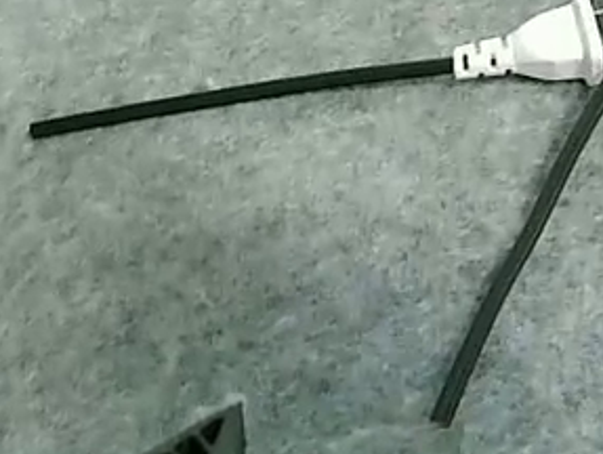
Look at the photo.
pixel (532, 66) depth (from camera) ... 25.8 cm
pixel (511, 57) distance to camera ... 26.1 cm
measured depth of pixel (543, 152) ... 24.4 cm
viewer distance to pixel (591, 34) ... 25.4 cm
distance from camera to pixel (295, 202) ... 25.2 cm
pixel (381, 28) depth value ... 28.1 cm
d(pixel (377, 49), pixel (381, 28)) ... 0.8 cm
